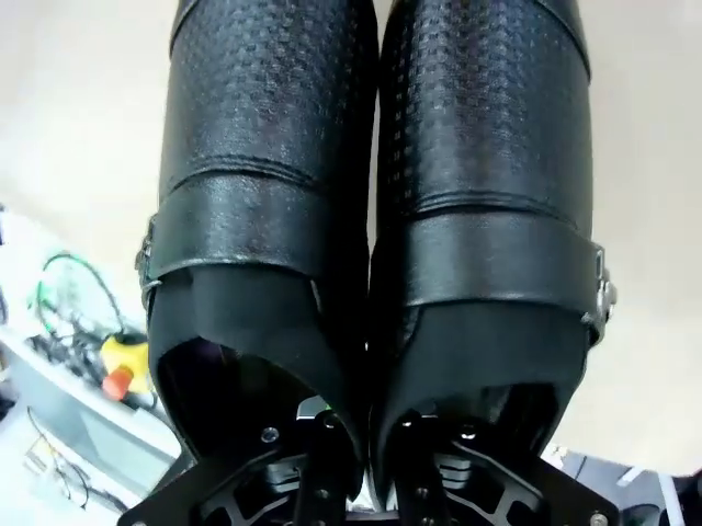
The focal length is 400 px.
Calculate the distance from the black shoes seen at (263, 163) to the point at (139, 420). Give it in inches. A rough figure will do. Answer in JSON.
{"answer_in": 28}

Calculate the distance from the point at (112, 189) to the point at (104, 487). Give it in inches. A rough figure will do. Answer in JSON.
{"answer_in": 38}

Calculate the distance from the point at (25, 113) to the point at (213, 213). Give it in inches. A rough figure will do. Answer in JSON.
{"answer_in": 15}

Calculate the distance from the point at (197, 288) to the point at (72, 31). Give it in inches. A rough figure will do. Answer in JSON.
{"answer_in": 13}

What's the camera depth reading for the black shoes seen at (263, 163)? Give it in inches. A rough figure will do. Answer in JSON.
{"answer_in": 4}

